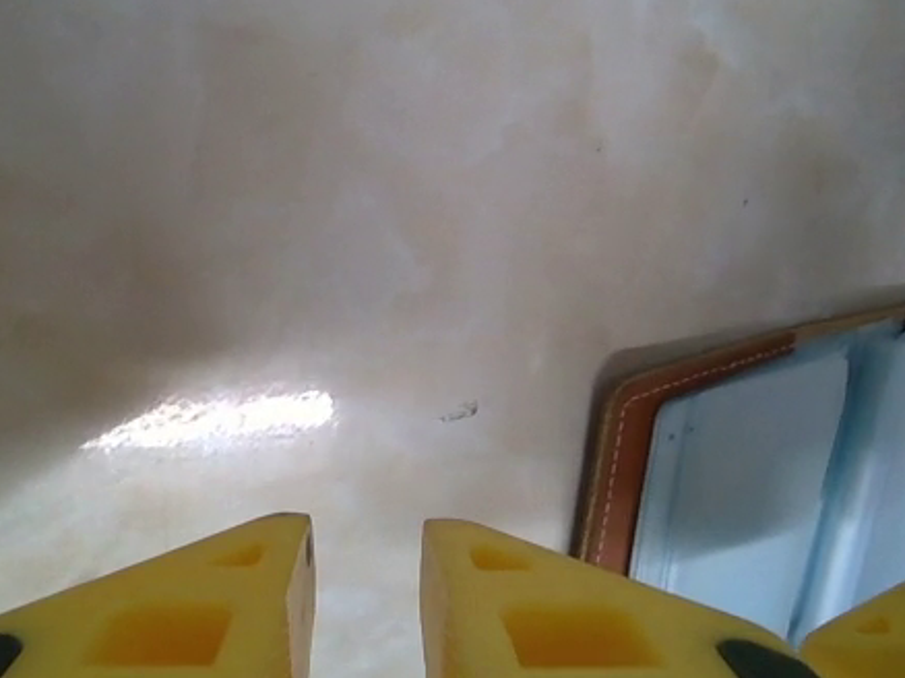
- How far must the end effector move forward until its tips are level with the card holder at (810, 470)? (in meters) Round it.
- Around 0.08 m
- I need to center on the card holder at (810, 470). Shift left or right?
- Right
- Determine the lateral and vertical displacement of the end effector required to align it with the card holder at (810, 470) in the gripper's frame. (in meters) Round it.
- Right: 0.10 m and down: 0.05 m
